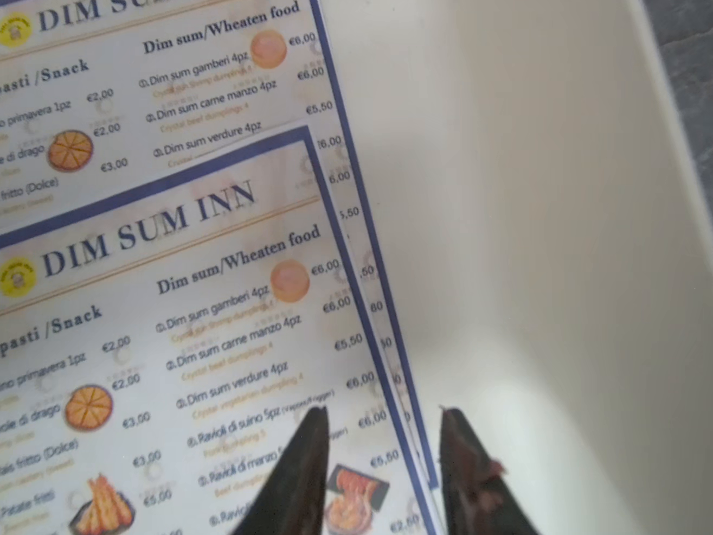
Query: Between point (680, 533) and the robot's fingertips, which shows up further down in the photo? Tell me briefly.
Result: In the photo, point (680, 533) appears further down.
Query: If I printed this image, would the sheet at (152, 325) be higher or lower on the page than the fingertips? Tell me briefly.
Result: The sheet at (152, 325) is higher in the image.
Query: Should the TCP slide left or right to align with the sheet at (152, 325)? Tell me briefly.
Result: Measured against the claw, the sheet at (152, 325) lies left.
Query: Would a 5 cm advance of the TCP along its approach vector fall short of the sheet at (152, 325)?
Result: no
